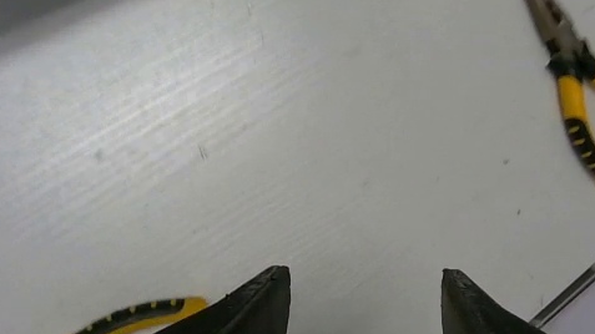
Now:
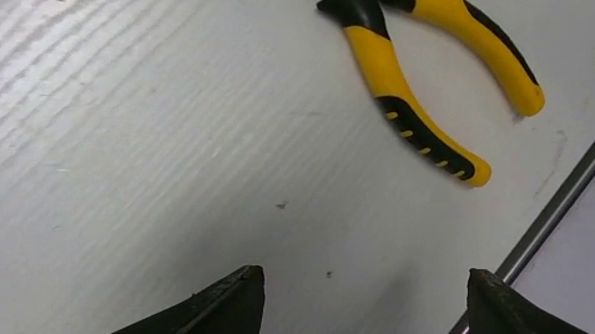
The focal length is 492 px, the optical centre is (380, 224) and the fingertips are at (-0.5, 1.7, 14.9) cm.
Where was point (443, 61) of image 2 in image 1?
out of view
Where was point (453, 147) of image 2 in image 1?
out of view
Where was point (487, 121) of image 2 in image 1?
out of view
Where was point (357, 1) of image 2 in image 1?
[570, 65]
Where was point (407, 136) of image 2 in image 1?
[579, 143]
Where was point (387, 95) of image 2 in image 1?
[573, 117]
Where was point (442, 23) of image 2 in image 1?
out of view
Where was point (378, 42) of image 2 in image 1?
[576, 88]
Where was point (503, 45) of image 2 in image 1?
out of view
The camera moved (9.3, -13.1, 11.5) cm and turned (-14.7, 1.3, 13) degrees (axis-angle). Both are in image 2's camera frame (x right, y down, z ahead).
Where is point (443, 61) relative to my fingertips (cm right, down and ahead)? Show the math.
Match in image 1: out of view, so can't triangulate
Estimated depth ≈ 20.4 cm
Right of the camera = (x − centre x) × depth / focal length = (443 − 380) × 20.4 / 492 = 2.6 cm
Down from the camera = (y − centre y) × depth / focal length = (61 − 224) × 20.4 / 492 = -6.8 cm
Offset = (right, down, depth) − fingertips = (2.6, -6.8, 20.4) − (-0.5, 1.7, 14.9) = (3.1, -8.5, 5.5) cm
Would the fingertips close on that exact spot? no
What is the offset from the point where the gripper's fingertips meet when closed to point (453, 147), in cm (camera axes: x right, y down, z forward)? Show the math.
Match in image 1: out of view, so can't triangulate
Estimated depth ≈ 19.7 cm
Right of the camera = (x − centre x) × depth / focal length = (453 − 380) × 19.7 / 492 = 2.9 cm
Down from the camera = (y − centre y) × depth / focal length = (147 − 224) × 19.7 / 492 = -3.1 cm
Offset = (right, down, depth) − fingertips = (2.9, -3.1, 19.7) − (-0.5, 1.7, 14.9) = (3.4, -4.8, 4.8) cm
Would the fingertips close on that exact spot? no
